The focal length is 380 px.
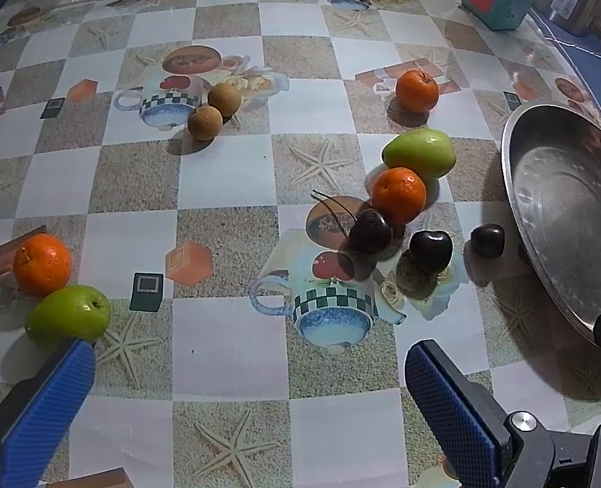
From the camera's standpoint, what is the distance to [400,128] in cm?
29.1

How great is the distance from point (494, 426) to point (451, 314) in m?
0.172

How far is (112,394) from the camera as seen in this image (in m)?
0.190

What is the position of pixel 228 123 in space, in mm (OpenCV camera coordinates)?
(-54, -94, 276)

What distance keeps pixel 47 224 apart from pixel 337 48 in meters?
0.297

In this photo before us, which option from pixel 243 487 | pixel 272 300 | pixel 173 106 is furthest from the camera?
pixel 173 106

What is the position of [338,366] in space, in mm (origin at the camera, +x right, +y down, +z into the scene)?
(24, 72, 214)

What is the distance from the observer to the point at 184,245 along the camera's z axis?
0.766 ft

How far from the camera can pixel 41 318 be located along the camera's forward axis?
0.174 metres

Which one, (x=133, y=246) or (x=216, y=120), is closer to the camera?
(x=133, y=246)

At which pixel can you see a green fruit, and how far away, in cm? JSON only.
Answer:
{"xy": [417, 153], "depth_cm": 24.3}

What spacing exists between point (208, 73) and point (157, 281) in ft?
0.623

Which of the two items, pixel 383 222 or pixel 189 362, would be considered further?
pixel 383 222

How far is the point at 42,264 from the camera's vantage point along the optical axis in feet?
0.609

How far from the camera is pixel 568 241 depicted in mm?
268

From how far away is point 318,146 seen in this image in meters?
0.275

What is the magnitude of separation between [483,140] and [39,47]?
1.538 ft

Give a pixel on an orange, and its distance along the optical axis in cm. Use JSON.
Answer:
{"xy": [42, 263], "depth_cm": 18.6}

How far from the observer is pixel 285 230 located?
24.5 cm
